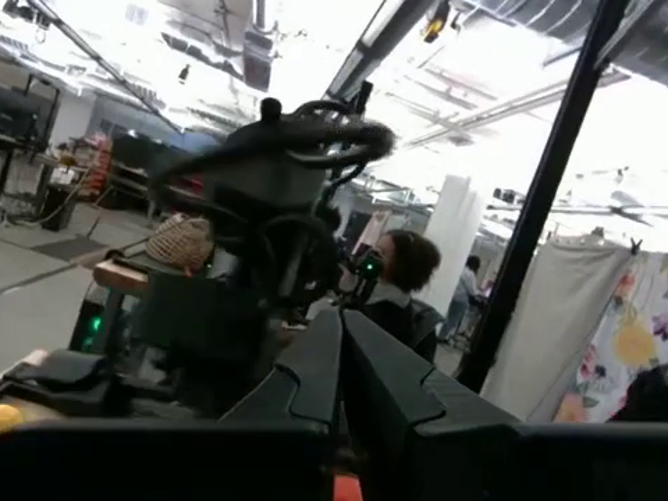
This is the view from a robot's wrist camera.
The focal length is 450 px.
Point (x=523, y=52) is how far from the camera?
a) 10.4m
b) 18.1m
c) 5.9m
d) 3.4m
d

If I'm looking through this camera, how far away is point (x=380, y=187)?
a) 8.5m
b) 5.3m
b

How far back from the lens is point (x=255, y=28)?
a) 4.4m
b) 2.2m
a

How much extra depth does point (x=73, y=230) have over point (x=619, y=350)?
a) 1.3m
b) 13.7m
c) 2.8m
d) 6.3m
c

